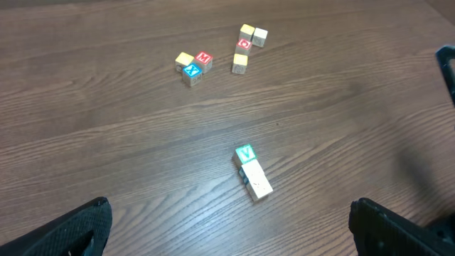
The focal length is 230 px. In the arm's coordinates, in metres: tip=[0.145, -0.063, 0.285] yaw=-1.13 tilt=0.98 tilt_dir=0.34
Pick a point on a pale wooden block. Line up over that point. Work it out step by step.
Pale wooden block: at (183, 60)
Going straight down, the gripper lands at: (198, 245)
Gap right in the picture: about -0.058 m
Gap up in the picture: about 0.347 m
Picture right, in the arm's axes = (cos(yaw), sin(yaw)) = (cos(-1.13), sin(-1.13)) = (0.427, -0.904)
Picture up, in the arm's axes = (-sin(yaw), cos(yaw)) = (0.904, 0.427)
Move = gap right * picture right + gap up * picture up = -0.058 * (0.427, -0.904) + 0.347 * (0.904, 0.427) = (0.289, 0.201) m
Goal = tip + move = (0.145, -0.063) + (0.289, 0.201) = (0.434, 0.138) m
Distance to move = sqrt(0.289^2 + 0.201^2) = 0.352 m
Lined up to begin with (within 0.02 m)? 0.352 >= 0.02, so no
